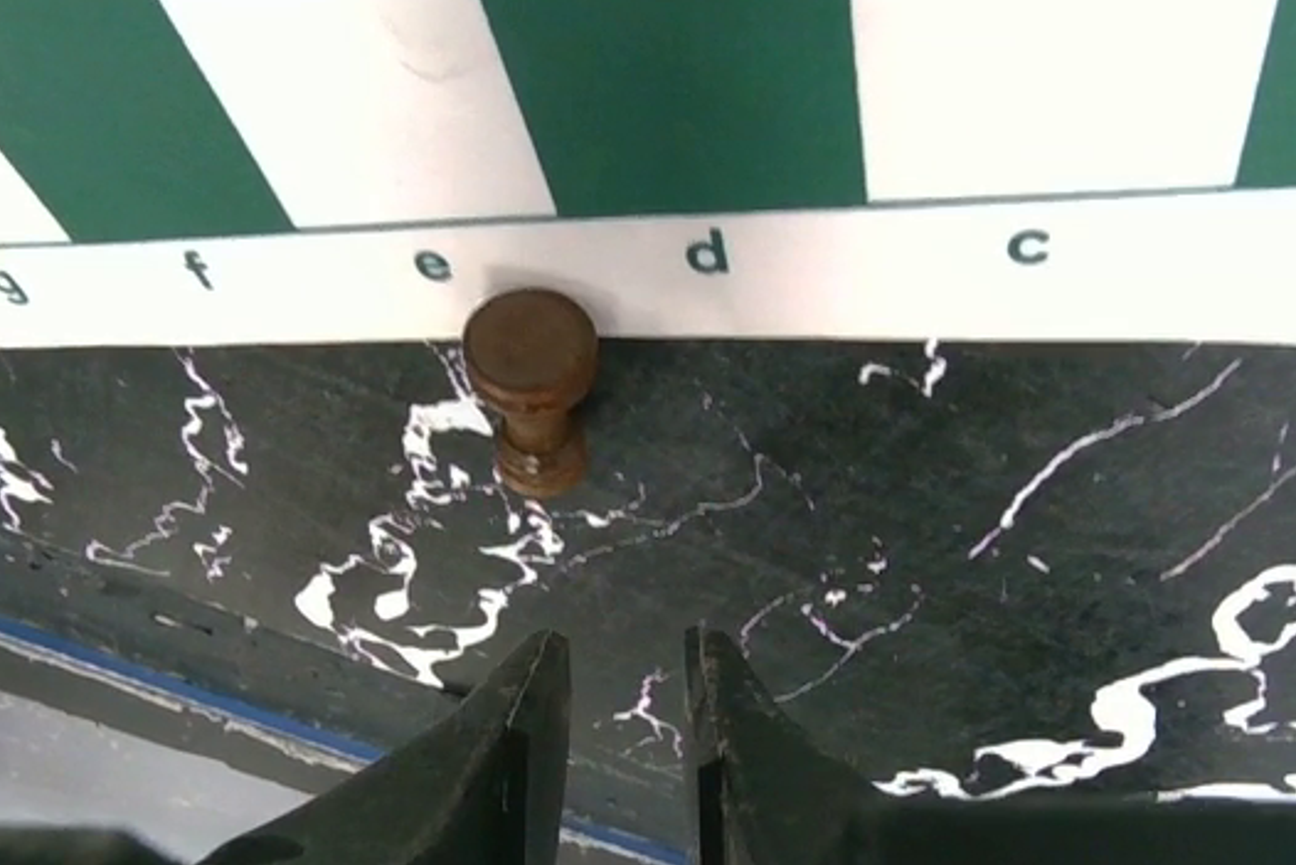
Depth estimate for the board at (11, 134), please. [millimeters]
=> 136 mm.
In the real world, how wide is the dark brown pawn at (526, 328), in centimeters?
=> Approximately 1.4 cm.
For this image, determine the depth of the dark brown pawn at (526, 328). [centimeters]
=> Approximately 13.8 cm.
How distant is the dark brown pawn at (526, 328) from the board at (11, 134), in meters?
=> My estimate is 0.070 m.
